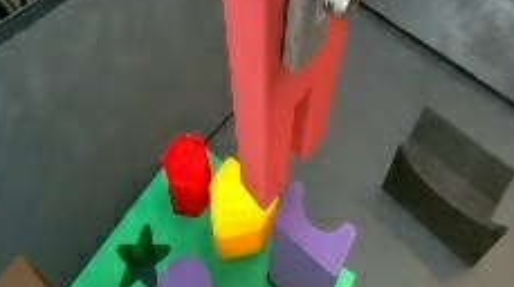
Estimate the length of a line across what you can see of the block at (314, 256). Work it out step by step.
Real span ≈ 6.0 cm
Edge pixels: (273, 240), (341, 267)
Span in pixels = √((341 - 273)² + (267 - 240)²) = 73 px
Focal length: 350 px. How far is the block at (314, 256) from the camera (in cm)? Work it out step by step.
Distance = focal length · real span / span in pixels = 350 · 6.0 / 73 = 28.8 cm
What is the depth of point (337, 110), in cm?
52.8
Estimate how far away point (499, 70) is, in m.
0.531
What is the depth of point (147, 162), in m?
0.451
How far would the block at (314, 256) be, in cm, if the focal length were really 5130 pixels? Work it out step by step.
Distance = focal length · real span / span in pixels = 5130 · 6.0 / 73 = 421.6 cm
